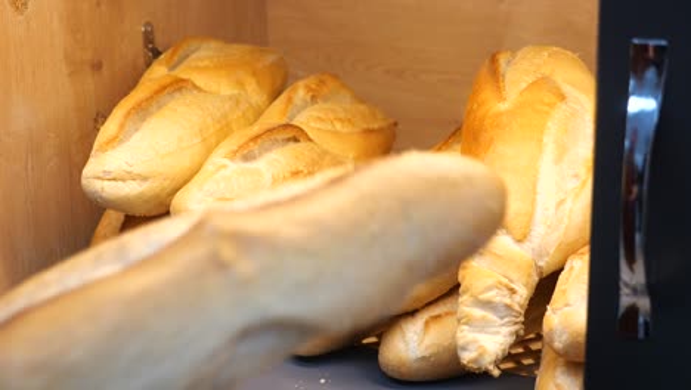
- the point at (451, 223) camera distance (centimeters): 97
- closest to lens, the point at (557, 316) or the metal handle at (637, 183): metal handle at (637, 183)
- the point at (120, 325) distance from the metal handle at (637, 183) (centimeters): 33
